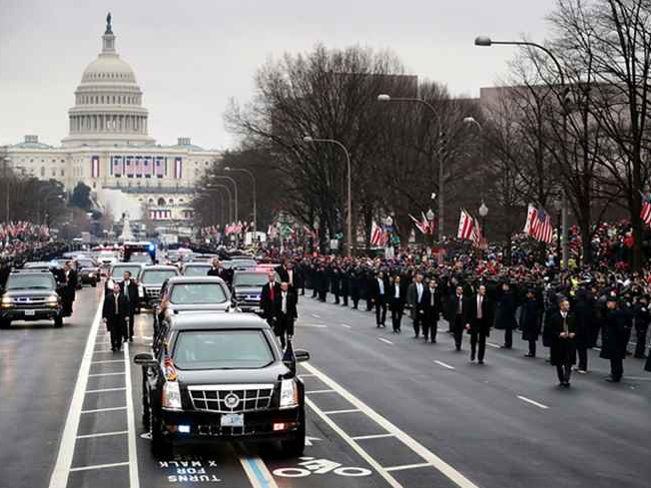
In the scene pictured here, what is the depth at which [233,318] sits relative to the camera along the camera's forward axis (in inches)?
685

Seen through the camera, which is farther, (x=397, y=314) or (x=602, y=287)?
(x=397, y=314)

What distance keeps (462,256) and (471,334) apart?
102ft

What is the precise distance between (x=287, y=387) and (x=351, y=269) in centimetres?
3680

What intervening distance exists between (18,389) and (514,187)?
32607 mm

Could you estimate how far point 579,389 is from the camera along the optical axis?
23.6 m

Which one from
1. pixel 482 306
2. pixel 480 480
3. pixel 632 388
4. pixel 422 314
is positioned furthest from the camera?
pixel 422 314

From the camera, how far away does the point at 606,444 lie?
1750cm

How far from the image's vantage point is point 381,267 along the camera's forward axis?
46.4 metres

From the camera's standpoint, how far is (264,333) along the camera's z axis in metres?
17.1

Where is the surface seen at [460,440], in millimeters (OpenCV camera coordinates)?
(1592, 2315, 17683)

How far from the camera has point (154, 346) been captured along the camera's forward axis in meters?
19.8

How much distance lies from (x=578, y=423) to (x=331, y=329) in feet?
62.9

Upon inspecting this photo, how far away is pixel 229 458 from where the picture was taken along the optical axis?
16.2m

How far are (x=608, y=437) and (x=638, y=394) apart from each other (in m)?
5.03

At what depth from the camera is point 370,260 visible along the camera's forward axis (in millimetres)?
55701

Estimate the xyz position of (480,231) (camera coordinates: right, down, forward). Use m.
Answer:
(6.35, -0.53, 61.48)

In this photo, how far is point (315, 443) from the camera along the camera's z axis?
682 inches

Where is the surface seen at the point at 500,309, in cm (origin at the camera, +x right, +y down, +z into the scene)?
(400, 150, 3426)

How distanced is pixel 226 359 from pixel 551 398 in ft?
23.9

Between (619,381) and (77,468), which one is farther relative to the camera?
(619,381)

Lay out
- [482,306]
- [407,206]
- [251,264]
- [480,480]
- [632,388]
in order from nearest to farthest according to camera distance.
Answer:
[480,480] < [632,388] < [482,306] < [251,264] < [407,206]
